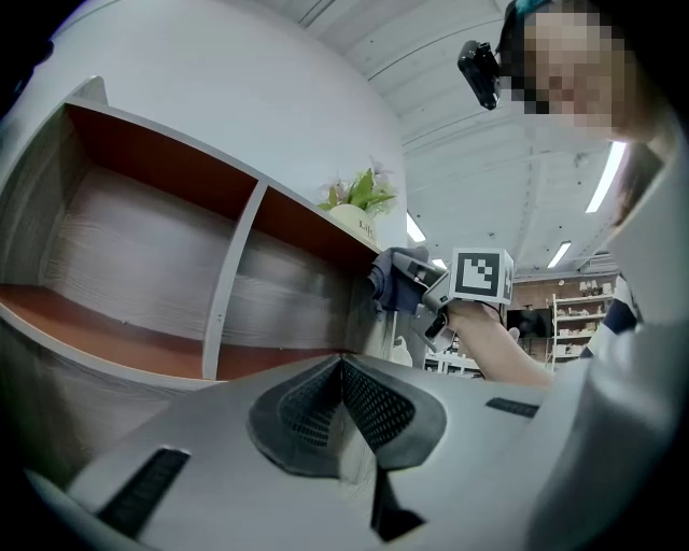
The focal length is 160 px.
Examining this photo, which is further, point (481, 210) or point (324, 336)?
point (481, 210)

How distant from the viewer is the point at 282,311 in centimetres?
29.7

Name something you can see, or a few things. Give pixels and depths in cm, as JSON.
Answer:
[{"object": "cloth", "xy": [395, 281], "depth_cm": 29.5}]

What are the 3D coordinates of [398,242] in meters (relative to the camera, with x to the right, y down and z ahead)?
(0.246, -0.145, 0.677)

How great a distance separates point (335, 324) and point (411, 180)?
6.915 feet

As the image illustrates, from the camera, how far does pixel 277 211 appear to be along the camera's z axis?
20.6 centimetres

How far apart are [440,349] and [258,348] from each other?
302 mm

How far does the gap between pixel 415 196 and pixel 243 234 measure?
2406mm

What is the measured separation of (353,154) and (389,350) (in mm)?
635

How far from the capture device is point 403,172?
0.854 meters

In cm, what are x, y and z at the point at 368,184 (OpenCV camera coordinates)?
(5.3, -18.4, 29.8)

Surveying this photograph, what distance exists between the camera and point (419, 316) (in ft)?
0.783

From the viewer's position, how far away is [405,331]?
1.760ft

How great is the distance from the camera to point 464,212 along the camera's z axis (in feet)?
6.546

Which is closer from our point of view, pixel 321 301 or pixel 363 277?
pixel 321 301

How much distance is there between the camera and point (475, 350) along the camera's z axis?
0.176 m

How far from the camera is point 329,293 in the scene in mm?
384

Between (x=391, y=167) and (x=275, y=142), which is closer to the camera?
(x=275, y=142)
